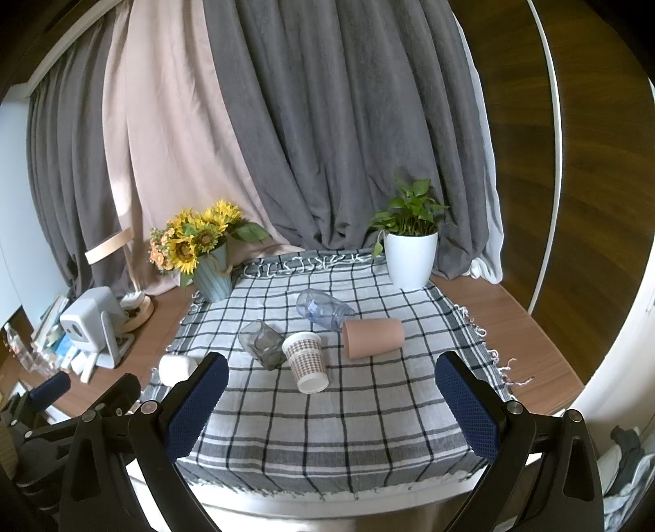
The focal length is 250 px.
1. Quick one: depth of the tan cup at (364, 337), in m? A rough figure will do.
I'd estimate 0.43m.
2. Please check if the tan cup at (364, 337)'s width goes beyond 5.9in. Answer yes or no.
No
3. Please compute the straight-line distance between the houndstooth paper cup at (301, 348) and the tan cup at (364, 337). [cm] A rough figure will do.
My estimate is 11cm.
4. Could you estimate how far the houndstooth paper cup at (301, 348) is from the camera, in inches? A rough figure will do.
16in, roughly.
